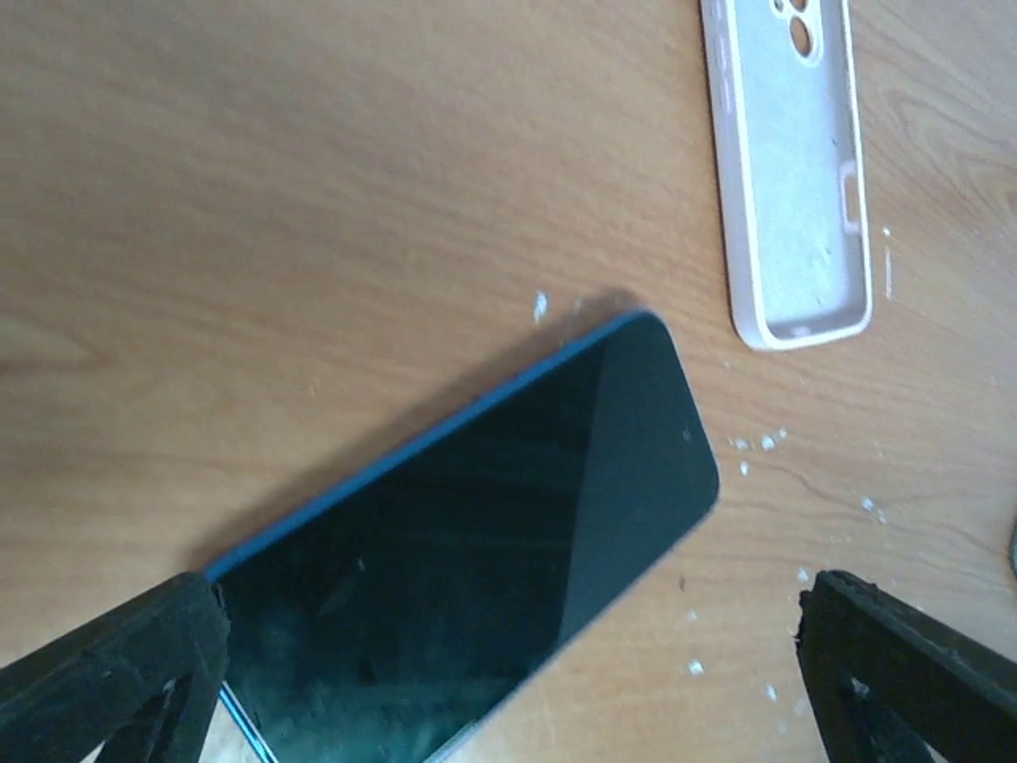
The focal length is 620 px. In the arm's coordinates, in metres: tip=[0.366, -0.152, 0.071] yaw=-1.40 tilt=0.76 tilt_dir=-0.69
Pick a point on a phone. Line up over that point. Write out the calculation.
Phone: at (407, 600)
Going straight down, the gripper lands at: (370, 546)
Gap right in the picture ≈ 0.010 m
Gap up in the picture ≈ -0.014 m
Picture right, in the arm's axes = (cos(yaw), sin(yaw)) = (cos(-1.40), sin(-1.40)) = (0.170, -0.985)
Picture up, in the arm's axes = (-sin(yaw), cos(yaw)) = (0.985, 0.170)
Move = gap right × picture right + gap up × picture up = 0.010 × (0.170, -0.985) + (-0.014) × (0.985, 0.170) = (-0.012, -0.012) m
Target = tip + move = (0.366, -0.152) + (-0.012, -0.012) = (0.354, -0.164) m
Distance to move = √((-0.012)² + (-0.012)²) = 0.017 m
Lined up to begin with (within 0.02 m)? 0.017 < 0.02, so yes
